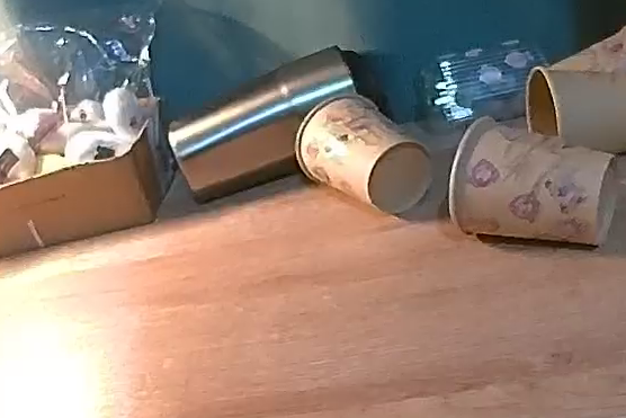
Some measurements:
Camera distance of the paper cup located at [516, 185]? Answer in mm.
378 millimetres
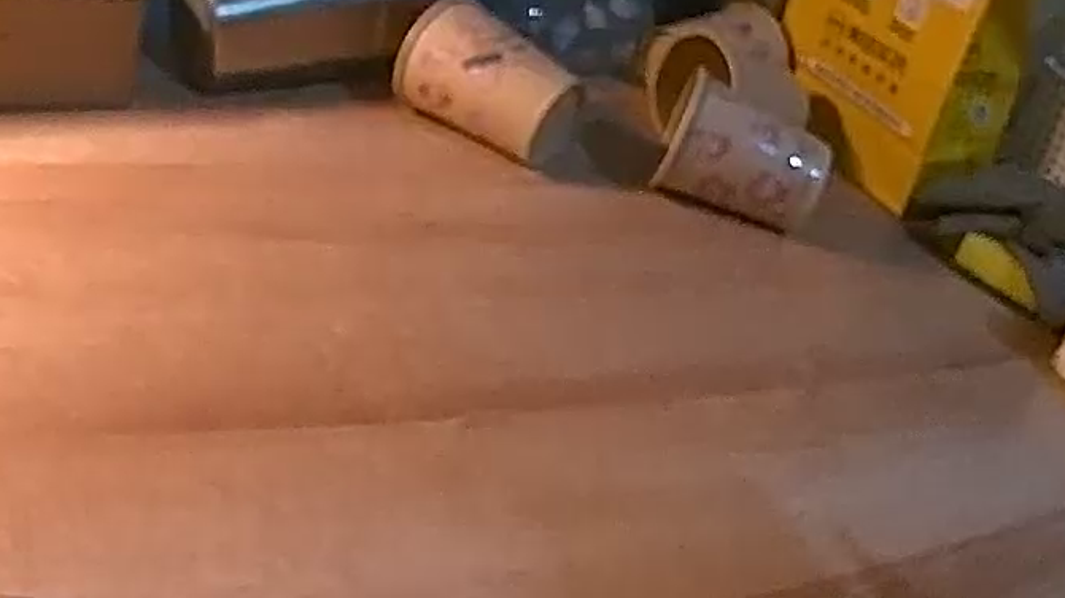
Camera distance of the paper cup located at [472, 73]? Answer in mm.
479 millimetres
